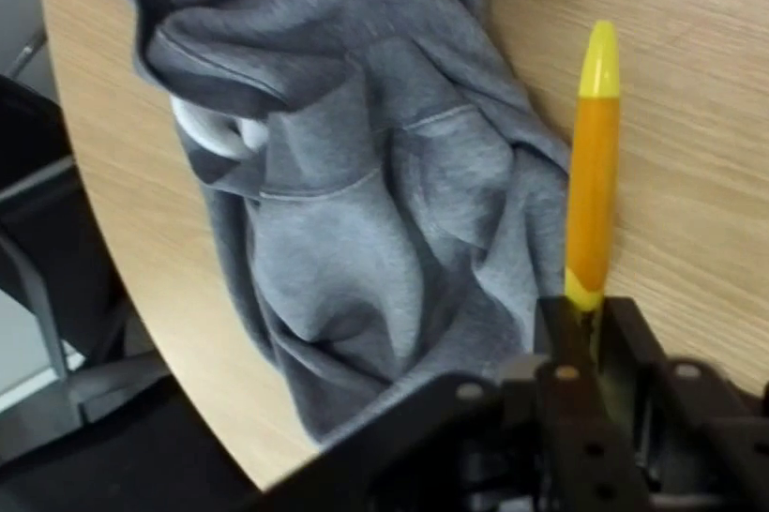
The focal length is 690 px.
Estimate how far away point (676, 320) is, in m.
0.40
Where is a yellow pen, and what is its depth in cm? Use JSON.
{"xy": [597, 121], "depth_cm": 15.7}
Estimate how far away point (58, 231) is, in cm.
103.7
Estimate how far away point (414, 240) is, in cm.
38.3
